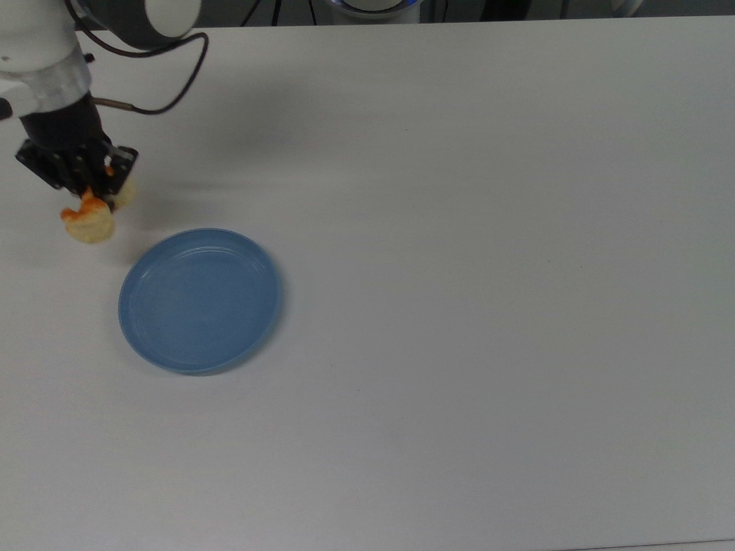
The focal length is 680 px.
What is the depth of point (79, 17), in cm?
66.2
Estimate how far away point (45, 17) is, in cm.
60.5
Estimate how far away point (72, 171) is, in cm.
77.1
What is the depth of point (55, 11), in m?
0.61
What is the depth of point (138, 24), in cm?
60.3
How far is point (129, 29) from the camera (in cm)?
60.6
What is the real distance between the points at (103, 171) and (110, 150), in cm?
4.7
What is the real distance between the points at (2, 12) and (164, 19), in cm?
13.0
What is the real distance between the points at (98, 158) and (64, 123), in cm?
6.7
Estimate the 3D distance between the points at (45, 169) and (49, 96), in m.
0.15
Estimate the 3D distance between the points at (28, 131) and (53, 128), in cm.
3.2
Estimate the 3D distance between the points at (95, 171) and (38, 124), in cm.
9.3
